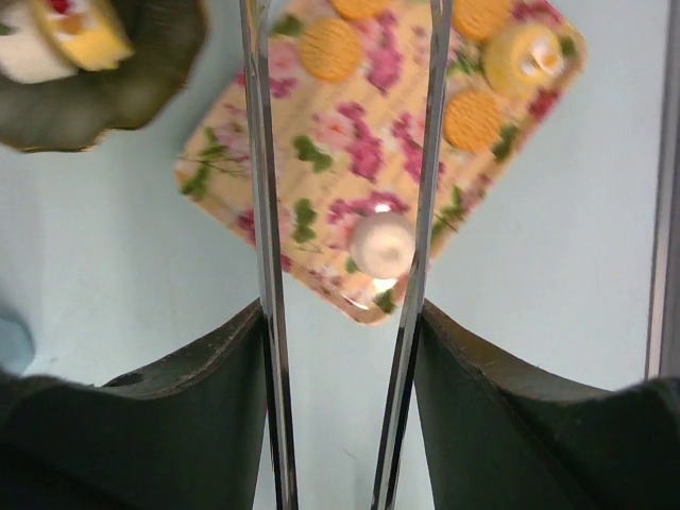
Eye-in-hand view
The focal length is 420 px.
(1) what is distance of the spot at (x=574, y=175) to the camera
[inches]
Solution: 14.0 inches.
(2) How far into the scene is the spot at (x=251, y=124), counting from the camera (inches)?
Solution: The spot at (x=251, y=124) sits about 13.1 inches away.
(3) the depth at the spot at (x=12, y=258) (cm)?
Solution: That's 33.9 centimetres.
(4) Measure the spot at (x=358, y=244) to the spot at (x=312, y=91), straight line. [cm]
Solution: Just about 12.8 centimetres.
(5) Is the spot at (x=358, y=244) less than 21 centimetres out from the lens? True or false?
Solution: False.
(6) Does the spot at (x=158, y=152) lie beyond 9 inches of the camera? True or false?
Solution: True.
